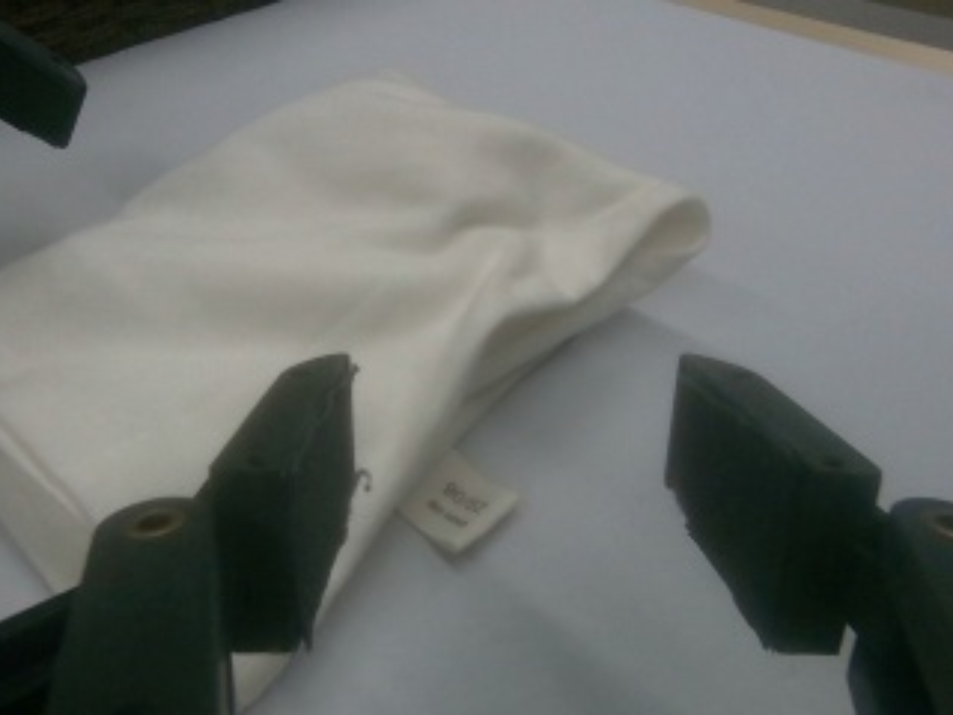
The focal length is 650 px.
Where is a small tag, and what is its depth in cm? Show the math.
Position in the image: (463, 501)
Endpoints: (430, 476), (487, 533)
Span in the image = sqrt((487 - 430)^2 + (533 - 476)^2) = 81 px
Actual span: about 2.1 cm
Depth = focal length * actual span / span in the image = 650 * 2.1 / 81 = 16.9 cm
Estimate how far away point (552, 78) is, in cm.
33.1
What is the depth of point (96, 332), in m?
0.16
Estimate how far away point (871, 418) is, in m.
0.18
